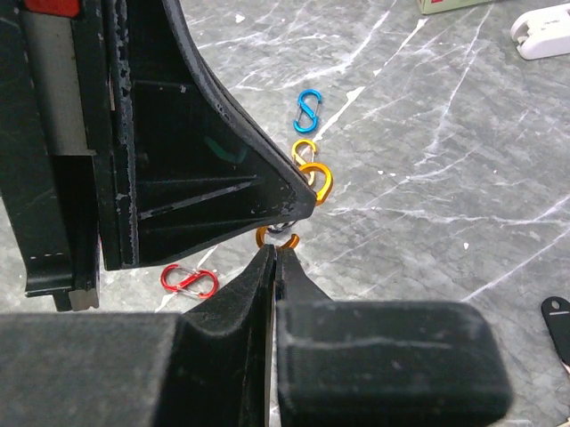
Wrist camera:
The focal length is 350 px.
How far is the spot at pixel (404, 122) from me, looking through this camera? 13.0 inches
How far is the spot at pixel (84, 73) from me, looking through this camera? 3.1 inches
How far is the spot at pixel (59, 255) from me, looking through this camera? 3.6 inches
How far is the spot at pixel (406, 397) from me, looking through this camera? 1.1 inches
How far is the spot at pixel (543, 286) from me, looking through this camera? 10.3 inches
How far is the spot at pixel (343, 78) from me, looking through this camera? 14.2 inches
